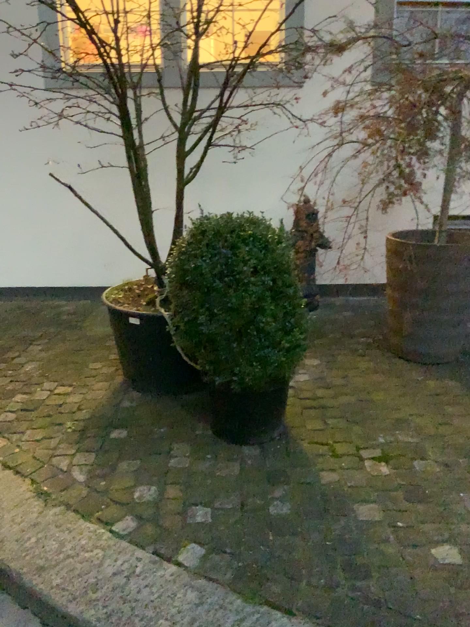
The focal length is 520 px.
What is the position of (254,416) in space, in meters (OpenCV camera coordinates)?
(0.09, 0.49, 2.30)

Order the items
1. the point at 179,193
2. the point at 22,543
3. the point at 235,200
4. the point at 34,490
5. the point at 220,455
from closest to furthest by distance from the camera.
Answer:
the point at 22,543, the point at 34,490, the point at 220,455, the point at 179,193, the point at 235,200

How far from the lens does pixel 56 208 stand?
441cm

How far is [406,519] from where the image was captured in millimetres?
1863

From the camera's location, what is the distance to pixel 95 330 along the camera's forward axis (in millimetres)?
3787

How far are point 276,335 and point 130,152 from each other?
3.39ft

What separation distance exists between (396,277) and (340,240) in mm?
387

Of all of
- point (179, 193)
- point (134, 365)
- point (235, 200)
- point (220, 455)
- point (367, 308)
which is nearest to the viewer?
point (220, 455)

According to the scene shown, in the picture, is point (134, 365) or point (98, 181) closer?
point (134, 365)

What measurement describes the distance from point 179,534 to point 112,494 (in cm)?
35

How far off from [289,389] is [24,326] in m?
2.14

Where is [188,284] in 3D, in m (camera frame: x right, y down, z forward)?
(-0.19, -0.09, 2.11)

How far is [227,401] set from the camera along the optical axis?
2.28 metres

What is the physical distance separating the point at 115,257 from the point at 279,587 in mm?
3421

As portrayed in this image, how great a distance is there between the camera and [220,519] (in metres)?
1.86

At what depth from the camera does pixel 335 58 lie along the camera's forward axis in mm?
2543

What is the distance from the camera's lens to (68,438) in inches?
94.1

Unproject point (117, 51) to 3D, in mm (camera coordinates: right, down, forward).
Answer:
(-444, -972, 1976)

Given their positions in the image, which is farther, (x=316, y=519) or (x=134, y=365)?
(x=134, y=365)

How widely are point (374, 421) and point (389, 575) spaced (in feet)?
3.14

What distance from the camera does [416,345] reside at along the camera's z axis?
3160mm

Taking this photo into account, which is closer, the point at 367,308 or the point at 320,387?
the point at 320,387

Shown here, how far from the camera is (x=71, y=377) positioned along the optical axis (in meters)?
3.02
